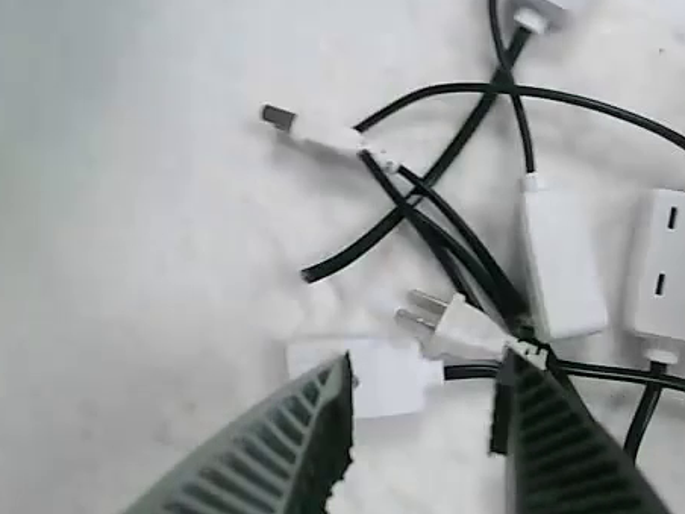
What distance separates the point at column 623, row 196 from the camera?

About 23.6 cm.

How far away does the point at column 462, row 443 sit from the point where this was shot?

About 25.0 cm.

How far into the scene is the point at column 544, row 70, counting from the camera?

About 24.3 cm.

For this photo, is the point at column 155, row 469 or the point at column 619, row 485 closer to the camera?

The point at column 619, row 485.

